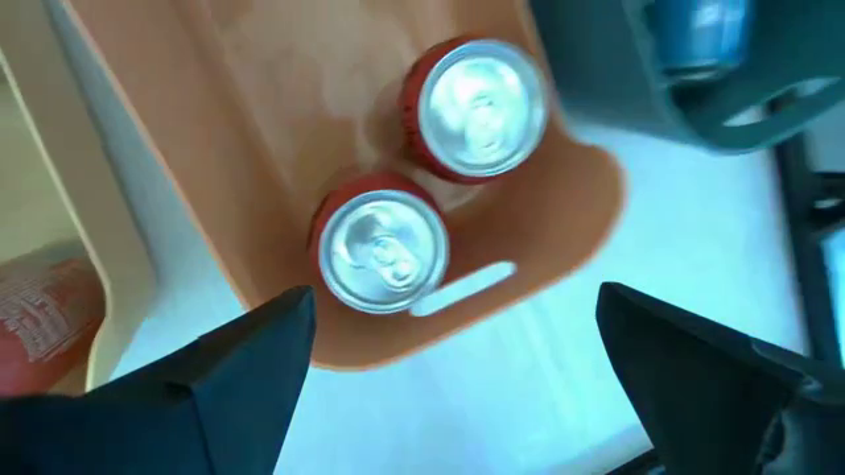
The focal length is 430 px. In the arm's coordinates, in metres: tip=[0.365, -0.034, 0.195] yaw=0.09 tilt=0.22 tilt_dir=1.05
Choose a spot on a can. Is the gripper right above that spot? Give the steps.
Can: at (473, 103)
Going straight down, the gripper lands at: (426, 250)
Gap right in the picture: about 0.018 m
Gap up in the picture: about 0.060 m
Picture right, in the arm's axes = (cos(yaw), sin(yaw)) = (cos(0.09), sin(0.09)) = (0.996, 0.090)
Picture up, in the arm's axes = (-sin(yaw), cos(yaw)) = (-0.090, 0.996)
Move = gap right * picture right + gap up * picture up = 0.018 * (0.996, 0.090) + 0.060 * (-0.090, 0.996) = (0.013, 0.061) m
New position = tip + move = (0.365, -0.034) + (0.013, 0.061) = (0.378, 0.027) m
Distance to move = sqrt(0.013^2 + 0.061^2) = 0.062 m
Lined up (within 0.02 m)? 0.062 >= 0.02, so no
